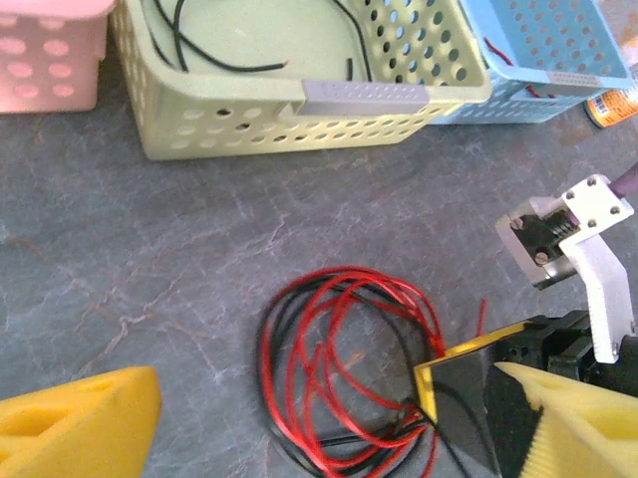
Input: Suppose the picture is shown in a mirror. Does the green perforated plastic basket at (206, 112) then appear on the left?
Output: no
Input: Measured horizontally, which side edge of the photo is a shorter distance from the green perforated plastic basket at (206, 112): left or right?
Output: left
